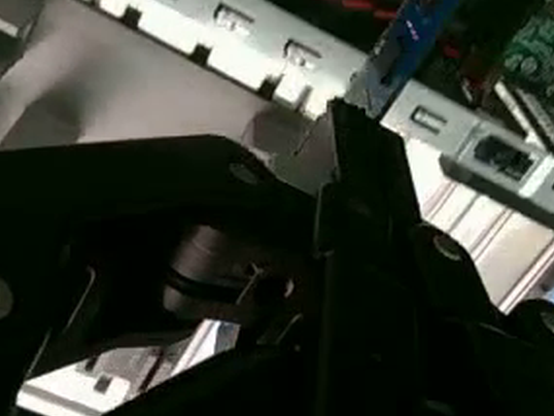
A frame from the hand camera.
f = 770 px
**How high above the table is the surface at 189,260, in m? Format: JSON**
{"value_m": 0.294}

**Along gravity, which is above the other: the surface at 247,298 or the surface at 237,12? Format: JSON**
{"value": "surface at 247,298"}

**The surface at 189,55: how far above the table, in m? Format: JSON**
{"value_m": 0.000}

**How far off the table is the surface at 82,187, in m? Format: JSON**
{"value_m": 0.301}

